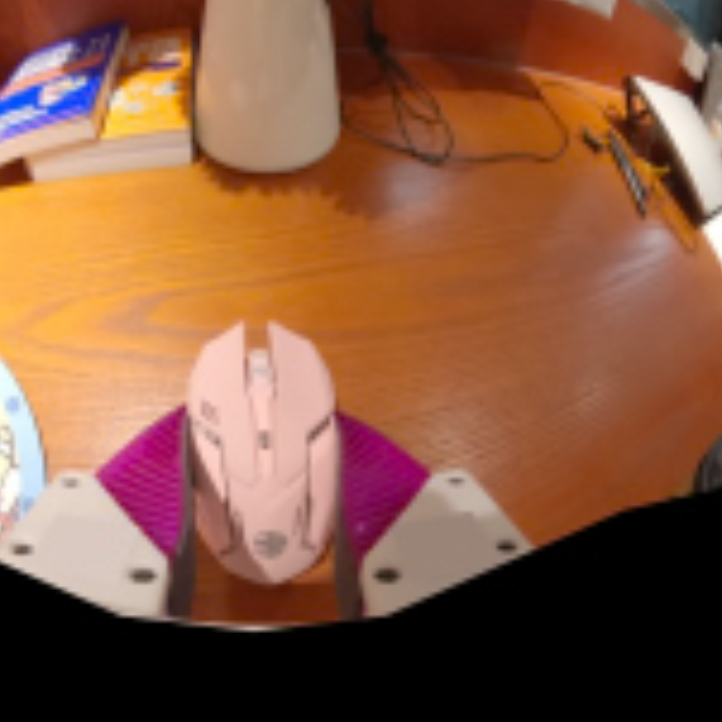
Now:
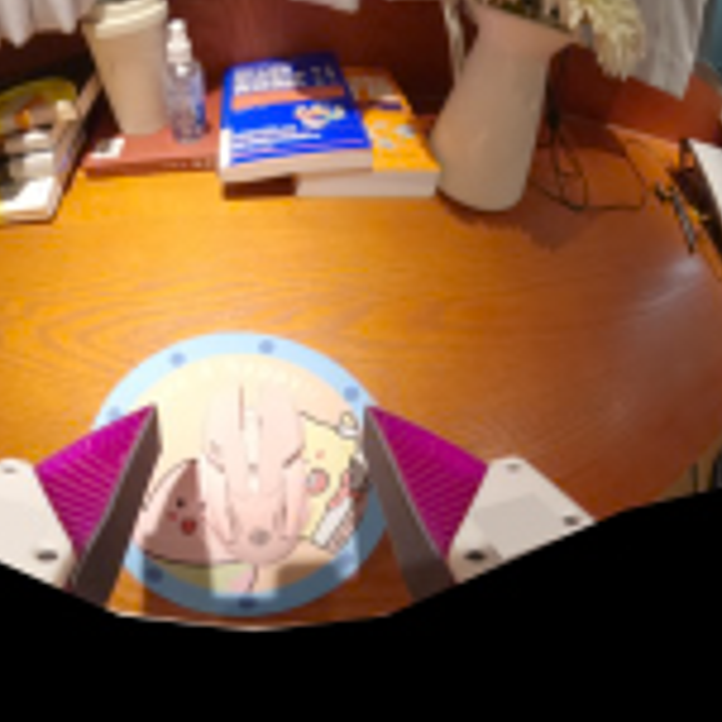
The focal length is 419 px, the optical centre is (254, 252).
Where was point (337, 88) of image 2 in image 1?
[100, 56]
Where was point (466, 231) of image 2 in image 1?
[228, 201]
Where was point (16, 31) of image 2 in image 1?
out of view
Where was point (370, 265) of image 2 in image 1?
[81, 252]
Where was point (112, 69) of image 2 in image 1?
out of view
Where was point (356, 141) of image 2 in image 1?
[79, 110]
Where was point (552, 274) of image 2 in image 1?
[358, 252]
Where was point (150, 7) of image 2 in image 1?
out of view
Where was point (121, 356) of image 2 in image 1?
out of view
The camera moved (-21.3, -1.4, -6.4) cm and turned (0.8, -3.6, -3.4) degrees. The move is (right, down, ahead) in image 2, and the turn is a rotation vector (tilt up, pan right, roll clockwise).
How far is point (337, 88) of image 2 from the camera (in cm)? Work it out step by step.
Match in image 1: (100, 56)
Lens distortion: too large to triangulate
Estimated depth ≈ 44.3 cm
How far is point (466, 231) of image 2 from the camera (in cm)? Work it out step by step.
Match in image 1: (228, 201)
Lens distortion: too large to triangulate
Estimated depth ≈ 38.4 cm
